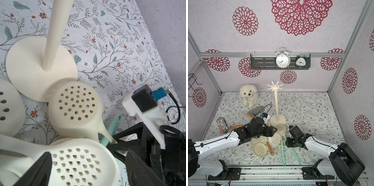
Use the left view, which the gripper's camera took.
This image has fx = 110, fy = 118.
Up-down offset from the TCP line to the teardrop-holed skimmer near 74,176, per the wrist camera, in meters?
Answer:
0.091 m down.
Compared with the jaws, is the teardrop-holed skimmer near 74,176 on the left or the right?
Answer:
Left.
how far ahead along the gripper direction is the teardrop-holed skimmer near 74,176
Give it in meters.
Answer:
0.034 m.
